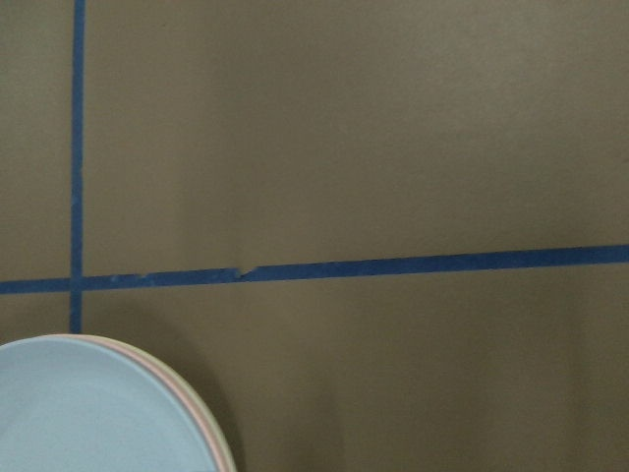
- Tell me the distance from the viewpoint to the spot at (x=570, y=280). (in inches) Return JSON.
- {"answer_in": 10.1}
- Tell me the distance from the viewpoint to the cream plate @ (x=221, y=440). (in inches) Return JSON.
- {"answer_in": 10.2}
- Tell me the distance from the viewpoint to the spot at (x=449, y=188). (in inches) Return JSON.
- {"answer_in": 10.8}
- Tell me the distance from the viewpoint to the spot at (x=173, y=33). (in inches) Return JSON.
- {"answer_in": 13.0}
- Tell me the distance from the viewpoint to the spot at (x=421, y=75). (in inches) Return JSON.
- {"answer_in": 11.3}
